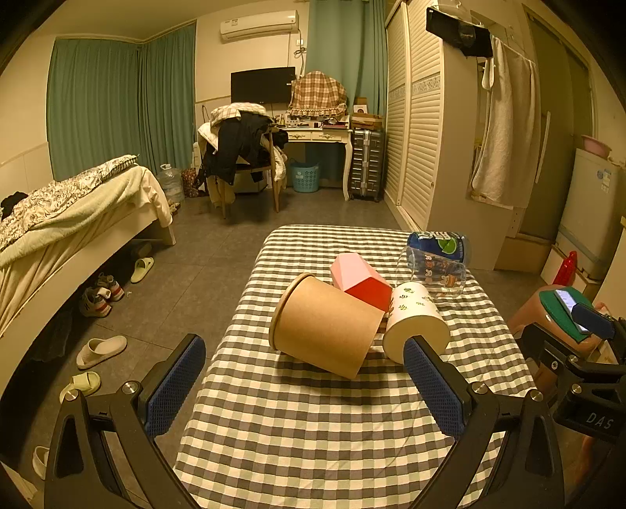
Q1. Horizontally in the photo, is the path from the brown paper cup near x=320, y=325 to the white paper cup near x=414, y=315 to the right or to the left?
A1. Right.

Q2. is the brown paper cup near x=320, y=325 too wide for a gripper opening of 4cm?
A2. Yes.

